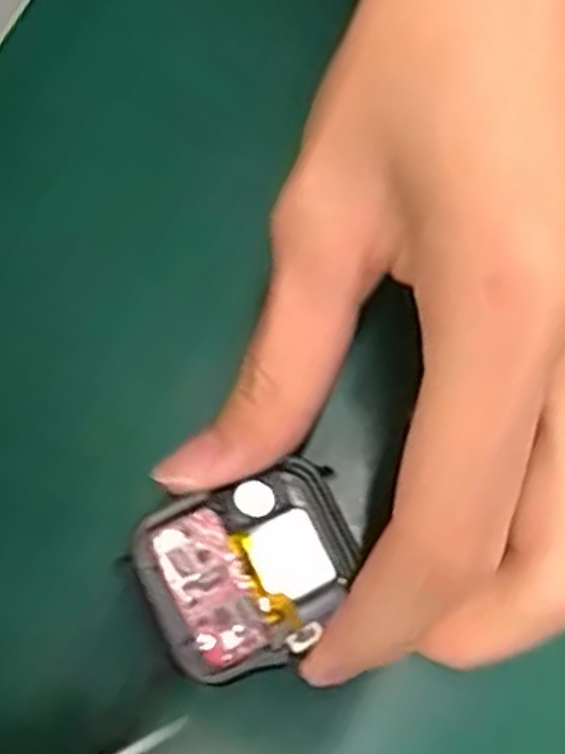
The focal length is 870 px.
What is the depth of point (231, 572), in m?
0.175
